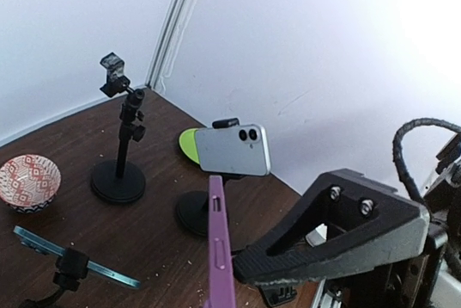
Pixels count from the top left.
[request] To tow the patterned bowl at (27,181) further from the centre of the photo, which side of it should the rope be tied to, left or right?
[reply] left
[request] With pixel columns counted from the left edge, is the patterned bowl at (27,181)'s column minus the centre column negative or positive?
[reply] negative
